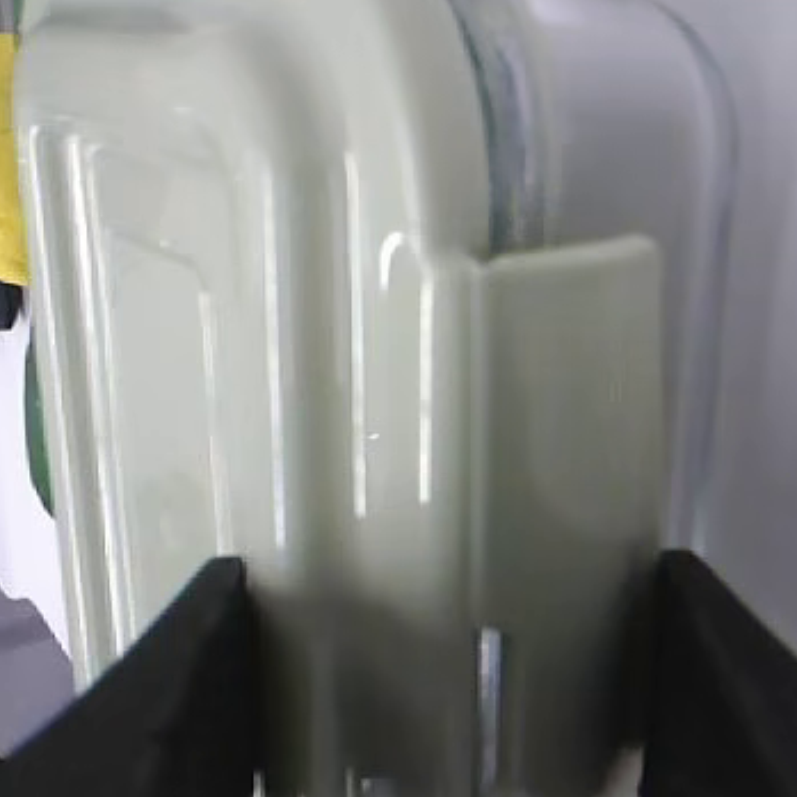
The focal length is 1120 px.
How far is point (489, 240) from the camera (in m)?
0.090
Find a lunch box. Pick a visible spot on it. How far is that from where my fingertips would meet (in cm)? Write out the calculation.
Where the fingertips would meet: at (446, 629), depth ≈ 12.1 cm
Lunch box: at (316, 343), depth ≈ 9.8 cm
Forward = object depth - fingertip depth = 9.8 - 12.1 = -2.3 cm
Right of the fingertips ≈ -1.1 cm
Down from the fingertips ≈ -3.0 cm
Total distance = √(forward² + right² + down²) = √((-2.3)² + (-1.1)² + (-3.0)²) = 3.9 cm
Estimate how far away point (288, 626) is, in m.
0.108
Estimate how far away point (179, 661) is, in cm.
9.4
